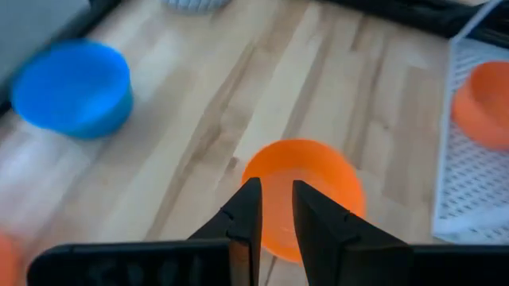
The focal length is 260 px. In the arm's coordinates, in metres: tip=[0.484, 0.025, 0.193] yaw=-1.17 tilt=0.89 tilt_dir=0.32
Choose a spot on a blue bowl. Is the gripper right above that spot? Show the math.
Blue bowl: pixel (71, 94)
Going straight down, the gripper lands at: (252, 253)
Offset right in the picture ≈ -0.228 m
Offset up in the picture ≈ 0.179 m
Picture right, in the arm's axes = (cos(yaw), sin(yaw)) = (cos(-1.17), sin(-1.17)) = (0.390, -0.921)
Picture up, in the arm's axes = (-sin(yaw), cos(yaw)) = (0.921, 0.390)
Move = offset right * picture right + offset up * picture up = -0.228 * (0.390, -0.921) + 0.179 * (0.921, 0.390) = (0.076, 0.280) m
Goal = tip + move = (0.484, 0.025) + (0.076, 0.280) = (0.560, 0.305) m
Length of the move = sqrt(0.076^2 + 0.280^2) = 0.290 m
Lined up (within 0.02 m)? 0.290 >= 0.02, so no
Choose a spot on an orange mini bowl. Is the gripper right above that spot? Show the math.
Orange mini bowl: pixel (488, 90)
Going straight down, the gripper lands at: (252, 253)
Offset right in the picture ≈ 0.310 m
Offset up in the picture ≈ 0.197 m
Picture right, in the arm's axes = (cos(yaw), sin(yaw)) = (cos(-1.17), sin(-1.17)) = (0.390, -0.921)
Picture up, in the arm's axes = (-sin(yaw), cos(yaw)) = (0.921, 0.390)
Move = offset right * picture right + offset up * picture up = 0.310 * (0.390, -0.921) + 0.197 * (0.921, 0.390) = (0.302, -0.209) m
Goal = tip + move = (0.484, 0.025) + (0.302, -0.209) = (0.786, -0.184) m
Length of the move = sqrt(0.302^2 + (-0.209)^2) = 0.367 m
Lined up (within 0.02 m)? 0.367 >= 0.02, so no
